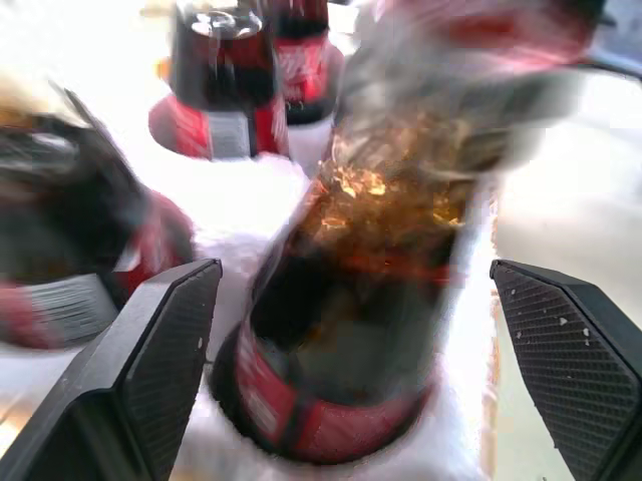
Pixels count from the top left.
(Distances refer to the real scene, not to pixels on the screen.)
[INFO] the spot at 33,168 to the spot at 140,416 dist: 0.064 metres.
[INFO] the spot at 176,324 to the spot at 98,173 dist: 0.053 metres.
[INFO] the spot at 198,202 to the spot at 250,94 dist: 0.048 metres.
[INFO] front-most of the spot at 250,94, the spot at 33,168: The spot at 33,168.
[INFO] the spot at 198,202 vs the spot at 623,385 farther: The spot at 198,202.
[INFO] larger camera distance the spot at 140,416 or the spot at 98,173: The spot at 98,173.
